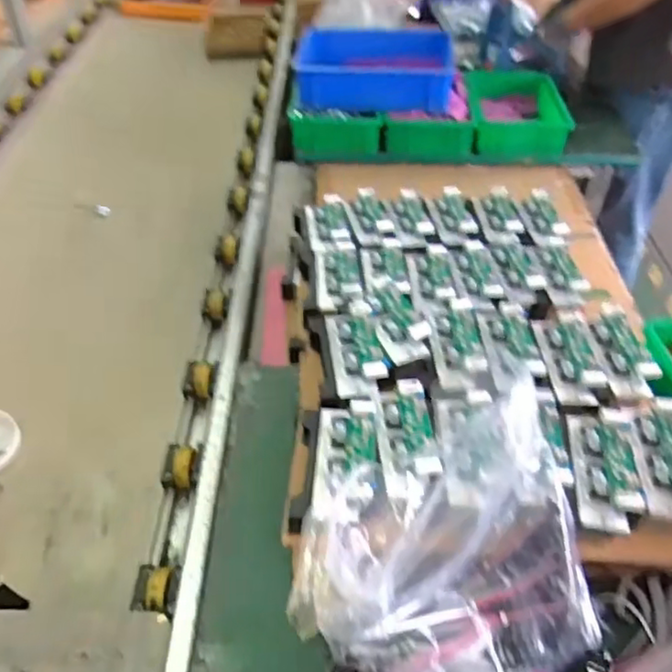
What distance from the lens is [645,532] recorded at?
0.606m

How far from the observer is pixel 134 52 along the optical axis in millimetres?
1686

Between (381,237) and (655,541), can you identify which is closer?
(655,541)

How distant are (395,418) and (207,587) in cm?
24.8

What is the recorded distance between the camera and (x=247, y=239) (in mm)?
1015

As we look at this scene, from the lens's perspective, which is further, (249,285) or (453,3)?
(453,3)

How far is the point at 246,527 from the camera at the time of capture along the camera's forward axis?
26.53 inches

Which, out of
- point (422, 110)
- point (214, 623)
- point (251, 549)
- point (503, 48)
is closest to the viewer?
point (214, 623)

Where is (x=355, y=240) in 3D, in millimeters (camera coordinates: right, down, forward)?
(28, -137, 907)

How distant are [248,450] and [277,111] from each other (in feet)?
2.817

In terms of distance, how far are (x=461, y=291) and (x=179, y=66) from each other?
1192mm

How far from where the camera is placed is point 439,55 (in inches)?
48.88

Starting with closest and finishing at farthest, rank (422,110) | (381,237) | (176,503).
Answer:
1. (176,503)
2. (381,237)
3. (422,110)

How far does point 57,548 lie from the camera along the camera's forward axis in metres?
0.729

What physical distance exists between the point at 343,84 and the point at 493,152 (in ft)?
1.044

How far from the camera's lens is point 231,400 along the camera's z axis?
77.7cm

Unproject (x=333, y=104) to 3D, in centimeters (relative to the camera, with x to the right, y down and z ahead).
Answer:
(-0.4, -43.4, 118.4)

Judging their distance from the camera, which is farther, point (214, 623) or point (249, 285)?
point (249, 285)

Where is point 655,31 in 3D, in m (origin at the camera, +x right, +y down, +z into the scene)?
(0.634, -0.603, 1.251)

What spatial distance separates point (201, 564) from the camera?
632 millimetres

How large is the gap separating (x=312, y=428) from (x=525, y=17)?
1.445 meters

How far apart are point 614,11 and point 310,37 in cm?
60.7

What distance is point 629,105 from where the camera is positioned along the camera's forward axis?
1377 millimetres
